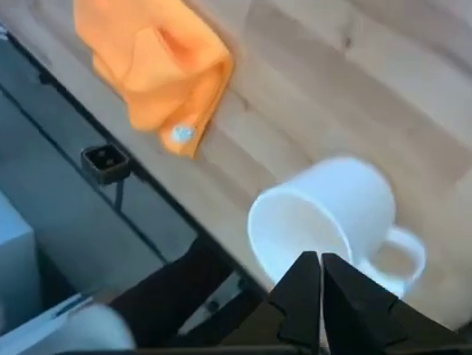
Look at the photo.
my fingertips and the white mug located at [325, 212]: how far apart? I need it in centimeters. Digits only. 12.0
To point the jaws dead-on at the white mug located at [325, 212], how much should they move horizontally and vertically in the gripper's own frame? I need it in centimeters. 0.9 to the right, 3.0 down
